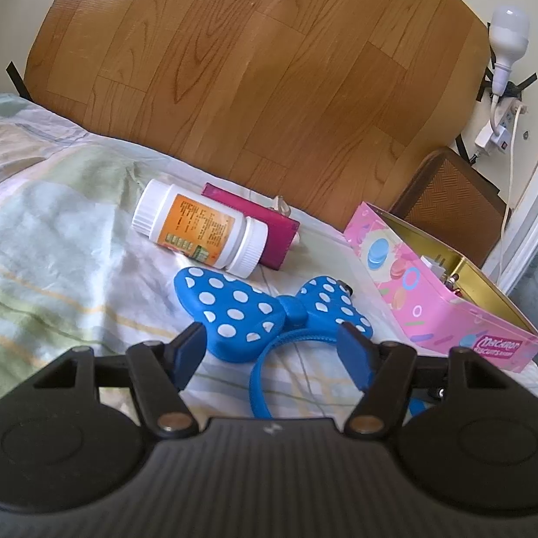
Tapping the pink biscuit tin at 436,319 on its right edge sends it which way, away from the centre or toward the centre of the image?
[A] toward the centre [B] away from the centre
[A]
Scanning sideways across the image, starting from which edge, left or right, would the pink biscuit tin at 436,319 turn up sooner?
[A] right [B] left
[A]
